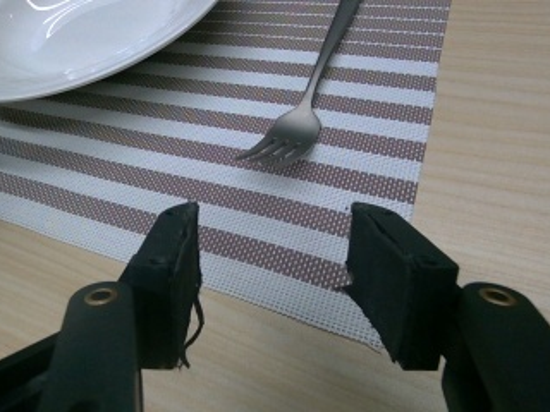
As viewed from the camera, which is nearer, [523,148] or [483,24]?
[523,148]

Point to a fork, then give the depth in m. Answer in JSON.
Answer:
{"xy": [308, 103], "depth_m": 0.192}

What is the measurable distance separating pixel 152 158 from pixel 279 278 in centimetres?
9.3

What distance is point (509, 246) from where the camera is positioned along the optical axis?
5.71 inches

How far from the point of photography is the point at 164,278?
6.8cm

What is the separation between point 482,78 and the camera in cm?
19.3

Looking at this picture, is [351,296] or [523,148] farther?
[523,148]

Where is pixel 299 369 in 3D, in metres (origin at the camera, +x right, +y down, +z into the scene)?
(0.008, 0.056, 0.128)

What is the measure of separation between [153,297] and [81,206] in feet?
0.423

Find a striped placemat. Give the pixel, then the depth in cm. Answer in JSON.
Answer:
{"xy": [138, 145], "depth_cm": 19.4}

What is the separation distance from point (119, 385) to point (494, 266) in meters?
0.137

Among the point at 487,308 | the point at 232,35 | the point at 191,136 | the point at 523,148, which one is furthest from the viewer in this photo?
the point at 232,35

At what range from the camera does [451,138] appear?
0.175 m

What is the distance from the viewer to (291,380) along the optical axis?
0.126 meters

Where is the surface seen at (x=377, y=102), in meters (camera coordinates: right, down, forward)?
(0.051, -0.052, 0.192)

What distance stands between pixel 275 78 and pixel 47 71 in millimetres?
149

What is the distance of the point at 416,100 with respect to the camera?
189mm

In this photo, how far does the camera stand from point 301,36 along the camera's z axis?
228 mm

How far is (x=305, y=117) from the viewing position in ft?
0.618
